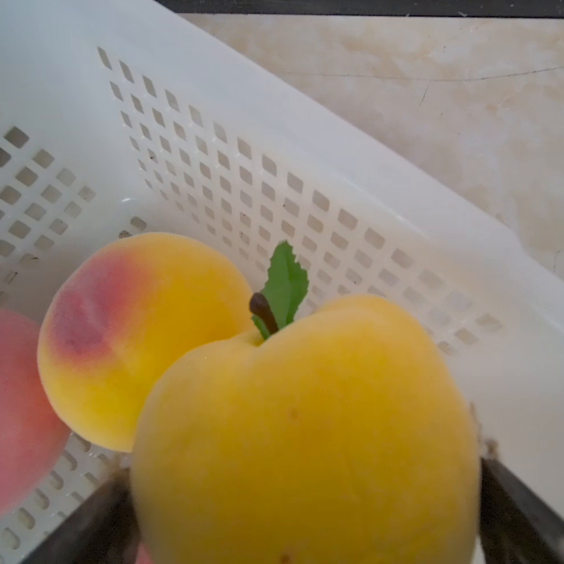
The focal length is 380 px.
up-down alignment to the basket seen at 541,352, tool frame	1.9 cm up
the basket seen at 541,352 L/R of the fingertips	right
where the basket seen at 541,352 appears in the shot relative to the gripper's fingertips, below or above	above
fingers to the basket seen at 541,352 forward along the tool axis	2.5 cm
